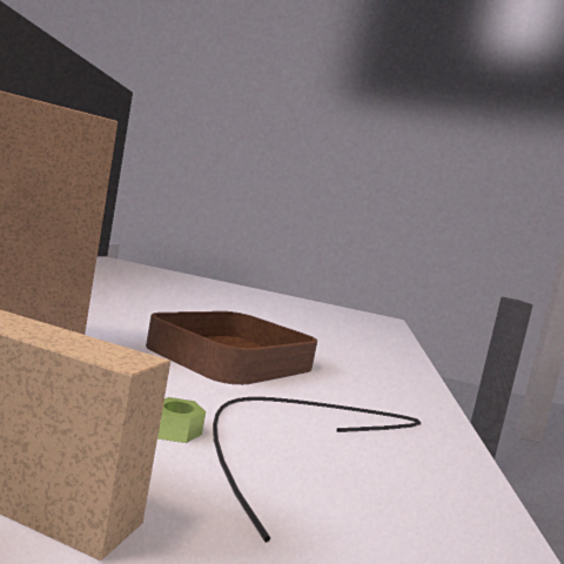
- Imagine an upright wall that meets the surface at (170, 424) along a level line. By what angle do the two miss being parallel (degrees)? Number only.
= 0
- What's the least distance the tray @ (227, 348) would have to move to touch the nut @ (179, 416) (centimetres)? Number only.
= 12.2
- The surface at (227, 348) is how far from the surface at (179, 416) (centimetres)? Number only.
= 16.2
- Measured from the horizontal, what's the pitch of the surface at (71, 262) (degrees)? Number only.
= 90
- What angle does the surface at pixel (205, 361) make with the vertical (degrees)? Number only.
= 0
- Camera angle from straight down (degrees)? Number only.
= 84
